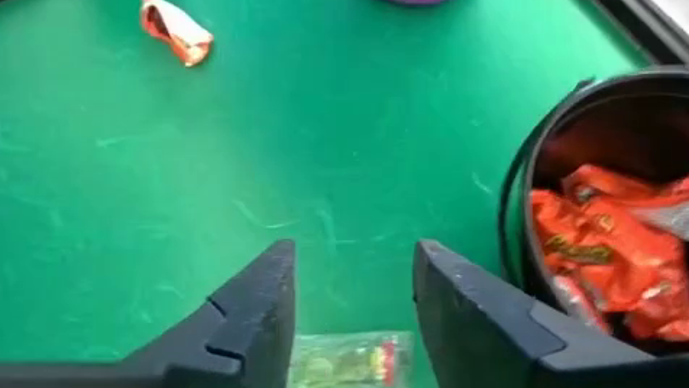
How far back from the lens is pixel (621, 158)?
28.1 cm.

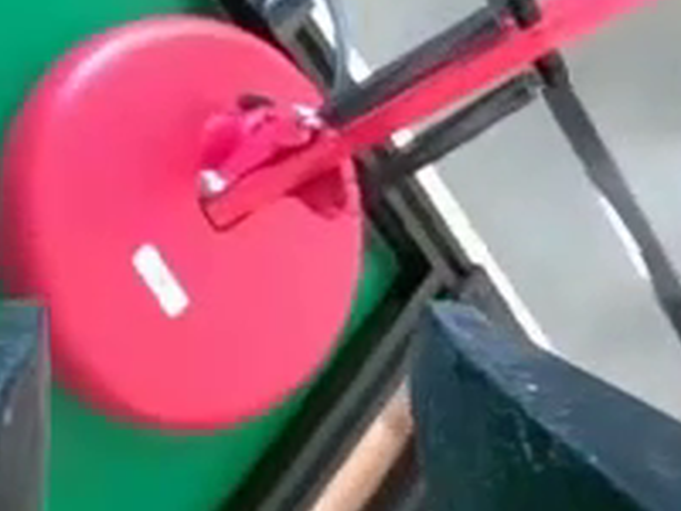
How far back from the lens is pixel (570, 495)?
8.0 cm.

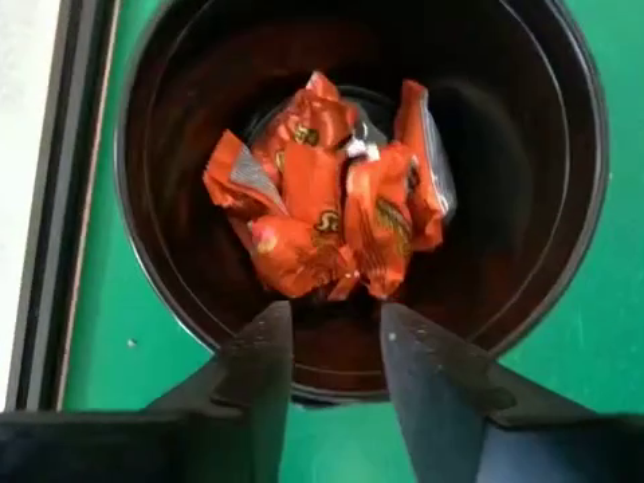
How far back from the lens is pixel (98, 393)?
24.6 cm.

